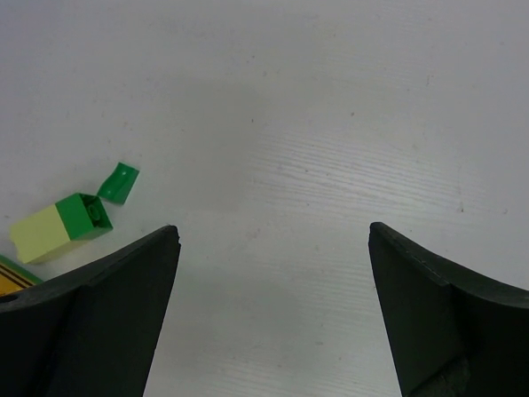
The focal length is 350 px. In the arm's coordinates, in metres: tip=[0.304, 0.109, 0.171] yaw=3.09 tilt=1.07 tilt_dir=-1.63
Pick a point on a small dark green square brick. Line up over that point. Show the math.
Small dark green square brick: pixel (83, 215)
Where the gripper would land: (279, 243)
Gap right in the image ≈ -0.147 m
Gap up in the image ≈ 0.021 m
Image right, in the arm's axes = (cos(yaw), sin(yaw)) = (cos(3.09), sin(3.09)) = (-0.999, 0.052)
Image up, in the arm's axes = (-sin(yaw), cos(yaw)) = (-0.052, -0.999)
Move = gap right × image right + gap up × image up = -0.147 × (-0.999, 0.052) + 0.021 × (-0.052, -0.999) = (0.146, -0.029) m
Goal = tip + move = (0.304, 0.109) + (0.146, -0.029) = (0.450, 0.080) m
Length of the move = √(0.146² + (-0.029)²) = 0.149 m
Lined up before moving (within 0.02 m)? 0.149 ≥ 0.02, so no
